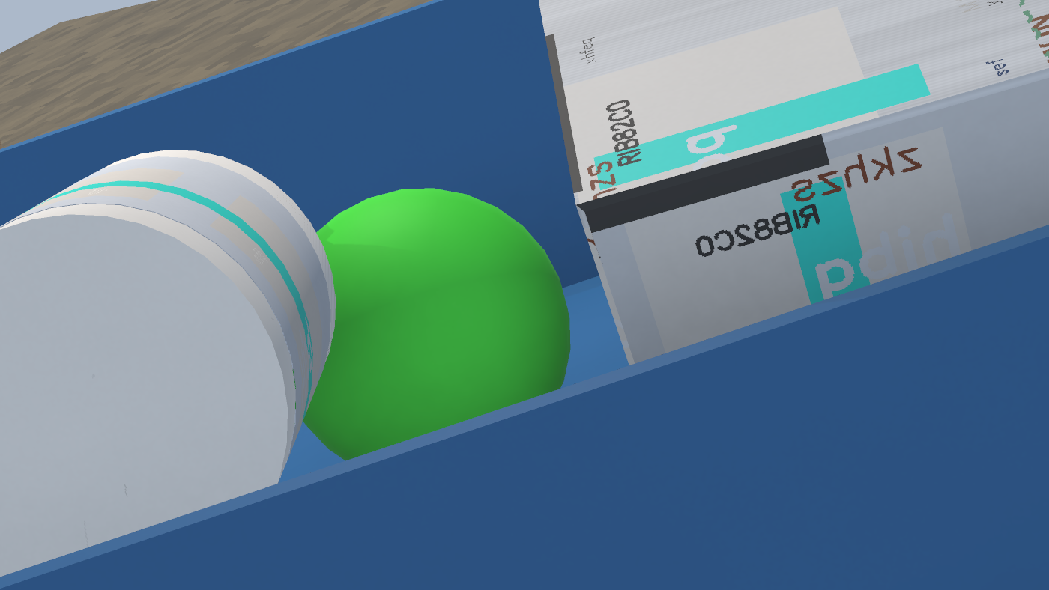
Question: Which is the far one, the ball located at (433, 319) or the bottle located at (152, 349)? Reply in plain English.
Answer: Between the ball located at (433, 319) and the bottle located at (152, 349), the greater distance from the camera belongs to the ball.

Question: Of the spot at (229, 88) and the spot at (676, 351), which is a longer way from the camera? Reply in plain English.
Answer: Between the spot at (229, 88) and the spot at (676, 351), the object deeper in the scene is the spot at (229, 88).

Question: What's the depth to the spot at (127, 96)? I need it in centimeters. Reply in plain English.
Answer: The spot at (127, 96) sits 545.7 cm from the camera.

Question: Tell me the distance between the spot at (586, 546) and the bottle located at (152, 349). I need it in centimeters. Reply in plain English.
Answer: The spot at (586, 546) and the bottle located at (152, 349) sit about 7.3 cm from each other.

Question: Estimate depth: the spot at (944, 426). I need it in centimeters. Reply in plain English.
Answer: The distance from the camera to the spot at (944, 426) is 32.5 cm.

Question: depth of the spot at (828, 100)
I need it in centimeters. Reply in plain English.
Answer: In this image, the depth of the spot at (828, 100) is roughly 32.9 cm.

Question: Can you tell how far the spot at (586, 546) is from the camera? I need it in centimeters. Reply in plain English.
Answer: The depth at the spot at (586, 546) is 32.7 cm.

